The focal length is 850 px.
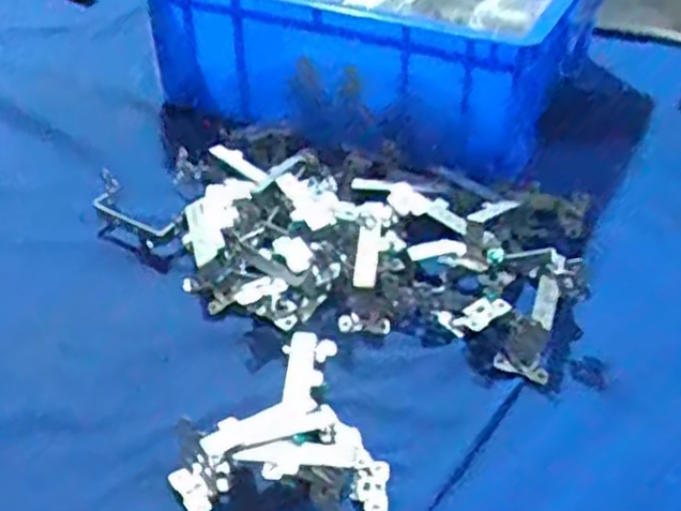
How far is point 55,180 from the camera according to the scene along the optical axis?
711mm

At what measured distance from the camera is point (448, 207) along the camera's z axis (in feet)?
1.997

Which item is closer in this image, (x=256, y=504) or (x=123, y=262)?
(x=256, y=504)

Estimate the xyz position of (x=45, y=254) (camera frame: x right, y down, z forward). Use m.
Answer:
(-0.235, -0.001, 0.656)

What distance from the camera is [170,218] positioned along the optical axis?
651 millimetres

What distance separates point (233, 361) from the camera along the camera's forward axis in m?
0.545

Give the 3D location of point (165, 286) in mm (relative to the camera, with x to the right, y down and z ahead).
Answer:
(-129, 23, 612)

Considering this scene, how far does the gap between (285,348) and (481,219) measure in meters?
0.169

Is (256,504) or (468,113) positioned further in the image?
(468,113)

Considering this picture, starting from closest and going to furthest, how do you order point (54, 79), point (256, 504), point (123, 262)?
point (256, 504)
point (123, 262)
point (54, 79)

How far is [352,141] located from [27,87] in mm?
358

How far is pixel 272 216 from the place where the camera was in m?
0.622

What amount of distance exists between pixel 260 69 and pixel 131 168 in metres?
0.138

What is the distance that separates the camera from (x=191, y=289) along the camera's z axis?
604 millimetres

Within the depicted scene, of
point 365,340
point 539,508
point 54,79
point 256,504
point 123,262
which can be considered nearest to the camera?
point 256,504

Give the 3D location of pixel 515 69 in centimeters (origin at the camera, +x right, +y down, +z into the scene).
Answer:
(12.4, -13.3, 62.7)

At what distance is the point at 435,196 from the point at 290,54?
179mm

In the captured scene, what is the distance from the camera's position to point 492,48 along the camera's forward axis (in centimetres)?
61.8

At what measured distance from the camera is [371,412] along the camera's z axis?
526 millimetres

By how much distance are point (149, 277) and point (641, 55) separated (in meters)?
0.512

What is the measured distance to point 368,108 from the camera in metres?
0.677

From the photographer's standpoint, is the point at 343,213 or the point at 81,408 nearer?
the point at 81,408

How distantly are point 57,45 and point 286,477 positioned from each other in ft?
1.993
